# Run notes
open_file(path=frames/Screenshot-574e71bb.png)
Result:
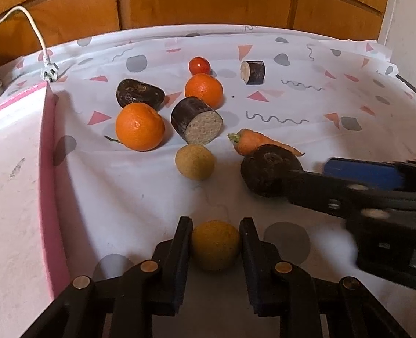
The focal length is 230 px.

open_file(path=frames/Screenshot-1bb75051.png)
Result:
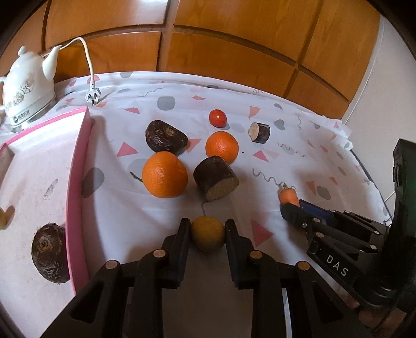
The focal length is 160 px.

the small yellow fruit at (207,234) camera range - 4.2 inches
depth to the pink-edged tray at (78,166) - 4.3 inches
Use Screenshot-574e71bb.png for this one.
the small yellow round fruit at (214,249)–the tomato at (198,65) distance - 9.8 inches
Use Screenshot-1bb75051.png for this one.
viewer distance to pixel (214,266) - 4.3 inches
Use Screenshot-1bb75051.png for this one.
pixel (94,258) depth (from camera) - 3.3 inches
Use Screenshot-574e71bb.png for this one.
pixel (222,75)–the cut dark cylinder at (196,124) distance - 6.3 inches
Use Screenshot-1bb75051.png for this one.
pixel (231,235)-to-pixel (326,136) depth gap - 9.9 inches
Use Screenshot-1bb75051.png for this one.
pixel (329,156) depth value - 12.0 inches
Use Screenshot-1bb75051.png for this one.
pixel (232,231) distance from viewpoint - 4.1 inches
